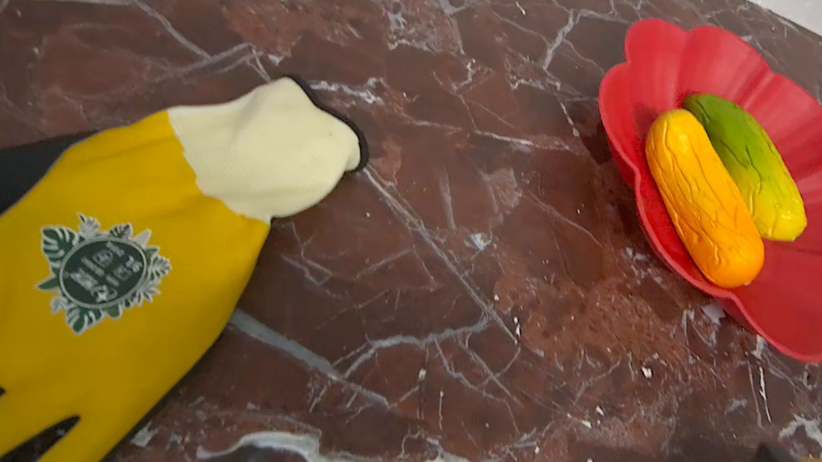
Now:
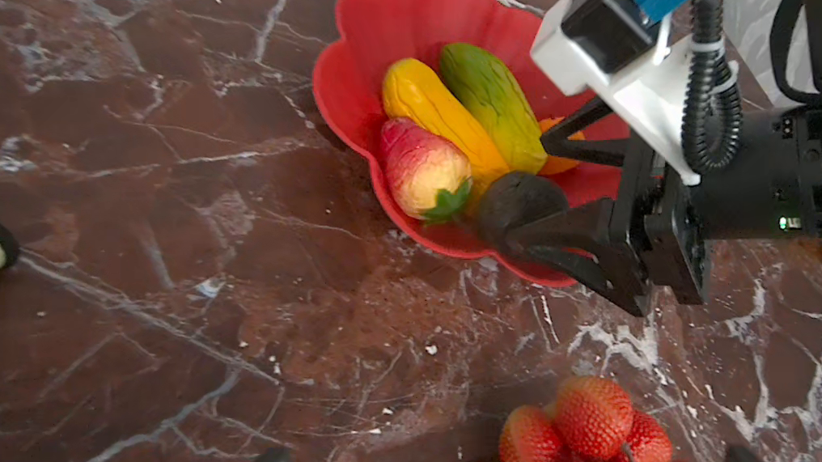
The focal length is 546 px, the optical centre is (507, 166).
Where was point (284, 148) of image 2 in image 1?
[553, 146]
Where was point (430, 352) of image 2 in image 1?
[645, 374]
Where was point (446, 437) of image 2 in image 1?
[647, 461]
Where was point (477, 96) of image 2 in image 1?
[735, 154]
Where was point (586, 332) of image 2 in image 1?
[801, 425]
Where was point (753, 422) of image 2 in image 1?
out of view
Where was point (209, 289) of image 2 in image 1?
[480, 242]
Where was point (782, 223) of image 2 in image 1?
moved
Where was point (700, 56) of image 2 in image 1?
moved
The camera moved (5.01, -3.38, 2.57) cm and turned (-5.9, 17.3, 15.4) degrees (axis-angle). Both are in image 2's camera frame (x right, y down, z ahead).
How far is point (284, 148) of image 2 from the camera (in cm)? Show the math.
Match in image 1: (553, 146)
Lens distortion: small
Without the rotation = (553, 146) rotated by (5.9, -17.3, -15.4) degrees = (373, 99)
Disparity in x = 373 − 284 = 89 px
Pixels from centre = 373 − 507 = -134 px
Depth = (focal length × move right − pixels from centre × move ahead) ÷ disparity = (546 × 5.01 − (-134) × 2.57) ÷ 89 = (2735.46 − (-344.38)) ÷ 89 = 3079.84 ÷ 89 = 34.6 cm
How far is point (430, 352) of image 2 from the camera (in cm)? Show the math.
Match in image 1: (645, 374)
Lens distortion: small, but non-square pixels can throw off triangulation
Estimated depth ≈ 32.3 cm
